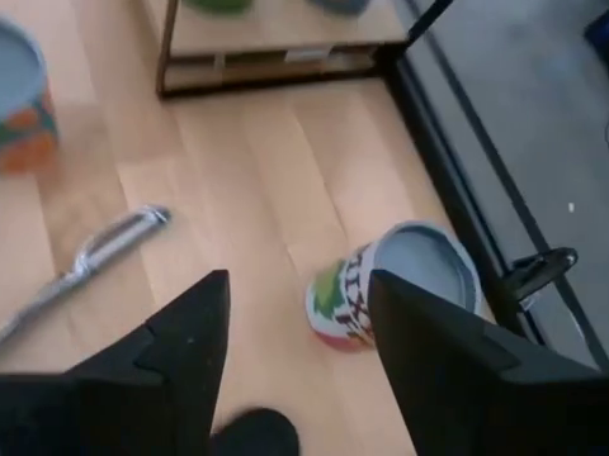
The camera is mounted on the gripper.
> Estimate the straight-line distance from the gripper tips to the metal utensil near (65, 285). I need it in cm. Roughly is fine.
About 16 cm straight-line.
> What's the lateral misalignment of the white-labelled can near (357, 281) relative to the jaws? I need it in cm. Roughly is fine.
Estimate: 4 cm right.
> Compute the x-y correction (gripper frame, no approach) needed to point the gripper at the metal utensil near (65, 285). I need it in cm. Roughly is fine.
The gripper should go 11 cm left and 5 cm down.
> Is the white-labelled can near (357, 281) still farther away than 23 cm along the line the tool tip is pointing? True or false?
False
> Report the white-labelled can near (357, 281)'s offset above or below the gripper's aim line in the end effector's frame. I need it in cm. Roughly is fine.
The gripper should go 5 cm down.
